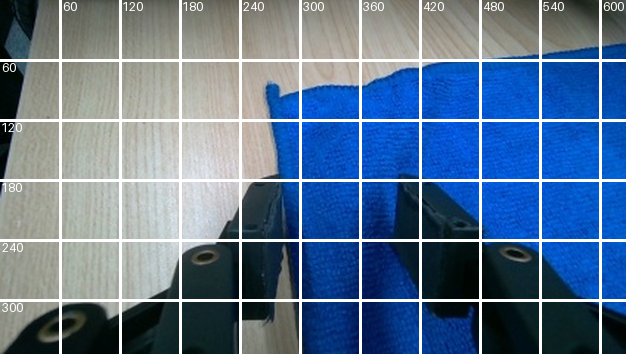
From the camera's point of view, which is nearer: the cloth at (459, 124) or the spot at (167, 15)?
cloth at (459, 124)
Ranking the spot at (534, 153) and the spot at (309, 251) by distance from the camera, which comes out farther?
spot at (534, 153)
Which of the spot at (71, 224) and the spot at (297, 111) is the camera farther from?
spot at (297, 111)
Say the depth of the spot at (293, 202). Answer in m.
0.108
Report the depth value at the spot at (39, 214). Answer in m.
0.108
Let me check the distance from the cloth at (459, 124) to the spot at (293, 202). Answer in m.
0.082
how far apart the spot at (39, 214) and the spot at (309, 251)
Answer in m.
0.093
